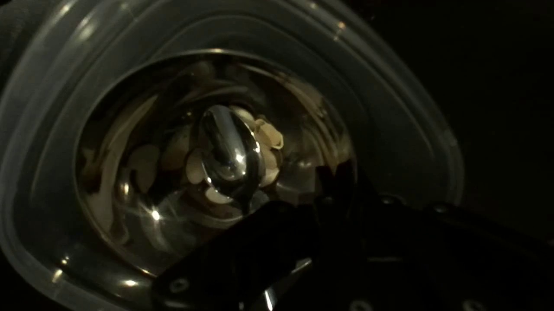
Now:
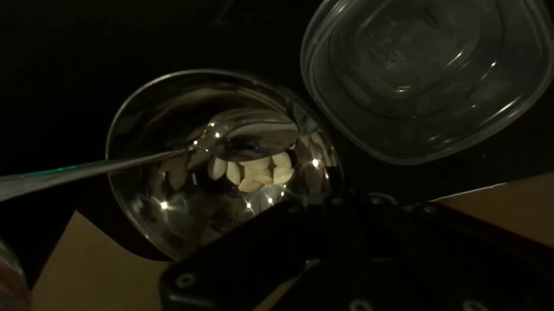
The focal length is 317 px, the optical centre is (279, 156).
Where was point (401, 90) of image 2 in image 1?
hidden
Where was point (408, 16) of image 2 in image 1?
hidden
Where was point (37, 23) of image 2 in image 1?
out of view
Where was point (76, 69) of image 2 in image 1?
out of view
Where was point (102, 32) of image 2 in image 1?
out of view
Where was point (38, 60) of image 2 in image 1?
out of view
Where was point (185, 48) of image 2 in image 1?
out of view
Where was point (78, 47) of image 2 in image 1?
out of view
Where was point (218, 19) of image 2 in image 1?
out of view
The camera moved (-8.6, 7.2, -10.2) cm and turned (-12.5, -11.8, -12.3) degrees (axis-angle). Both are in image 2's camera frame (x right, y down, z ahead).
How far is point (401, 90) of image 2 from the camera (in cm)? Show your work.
Match in image 1: hidden, so can't triangulate
Depth ≈ 33.9 cm
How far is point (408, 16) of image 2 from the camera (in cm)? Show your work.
Match in image 1: hidden, so can't triangulate
Depth ≈ 29.4 cm
